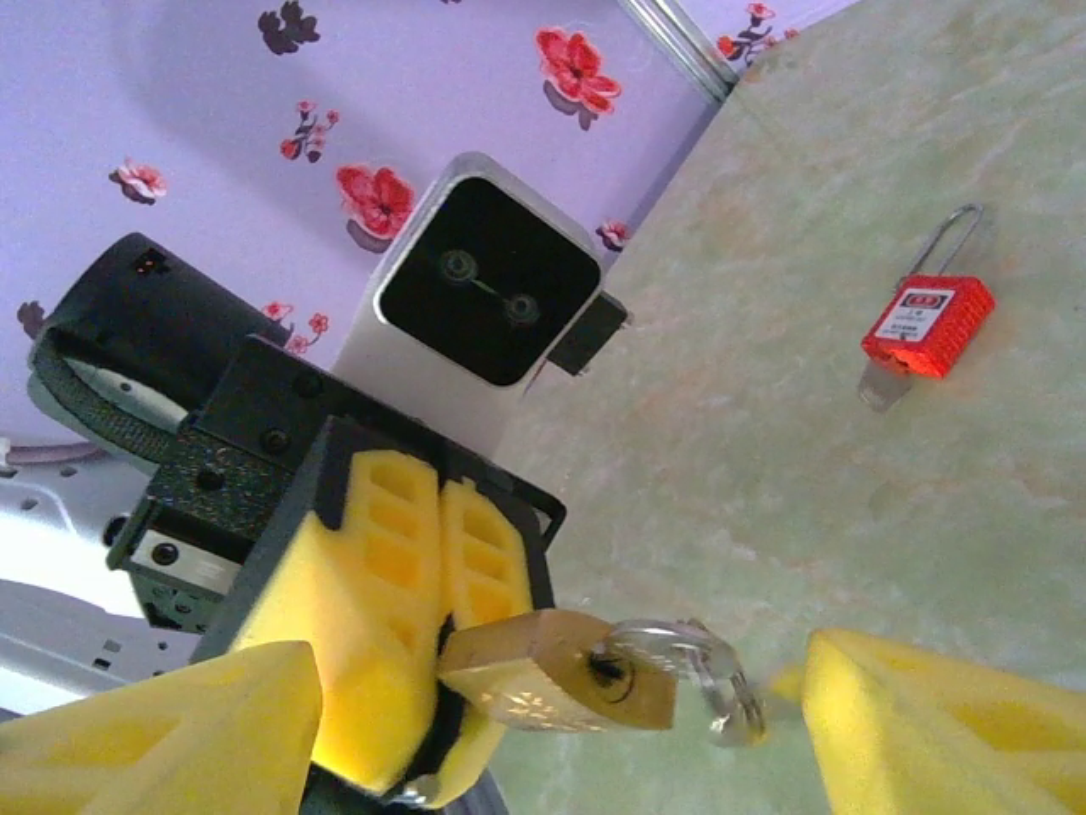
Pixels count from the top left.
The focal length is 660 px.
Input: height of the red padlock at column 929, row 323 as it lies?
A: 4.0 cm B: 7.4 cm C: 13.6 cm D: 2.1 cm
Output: D
